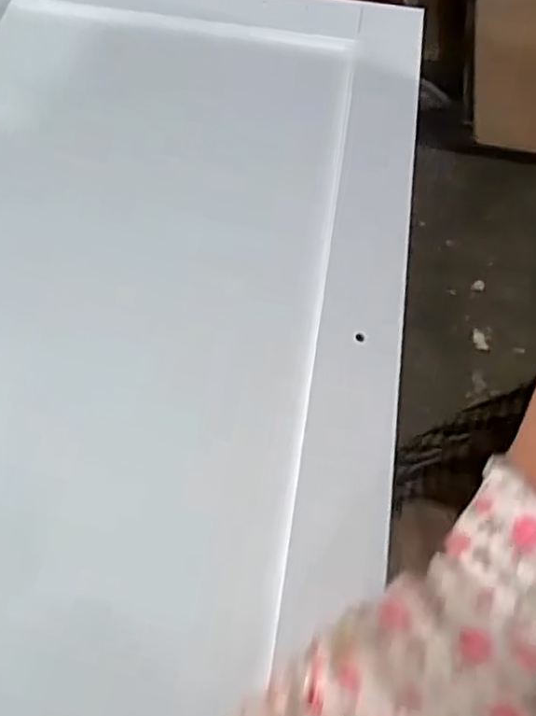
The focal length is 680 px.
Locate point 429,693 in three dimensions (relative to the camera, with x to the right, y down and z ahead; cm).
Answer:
(5.4, 11.1, 25.8)

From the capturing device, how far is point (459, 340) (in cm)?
135.7

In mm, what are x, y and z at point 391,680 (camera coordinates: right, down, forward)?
(41, 110, 262)

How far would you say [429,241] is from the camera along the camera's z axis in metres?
1.427

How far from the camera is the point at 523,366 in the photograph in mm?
1321

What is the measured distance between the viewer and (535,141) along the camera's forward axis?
1.367m

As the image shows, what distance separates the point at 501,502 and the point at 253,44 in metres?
0.339

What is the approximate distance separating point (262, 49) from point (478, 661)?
15.02 inches

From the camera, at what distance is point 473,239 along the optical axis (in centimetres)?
142.2

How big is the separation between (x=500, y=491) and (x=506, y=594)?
0.040 metres

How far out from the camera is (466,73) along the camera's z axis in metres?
1.451

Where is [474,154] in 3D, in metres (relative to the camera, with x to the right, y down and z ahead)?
(0.450, -0.456, 1.485)

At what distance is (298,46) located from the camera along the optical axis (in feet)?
1.491

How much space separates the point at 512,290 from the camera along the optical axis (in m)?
1.385

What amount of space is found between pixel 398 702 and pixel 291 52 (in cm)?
38.5

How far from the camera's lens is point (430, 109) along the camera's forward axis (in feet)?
4.803
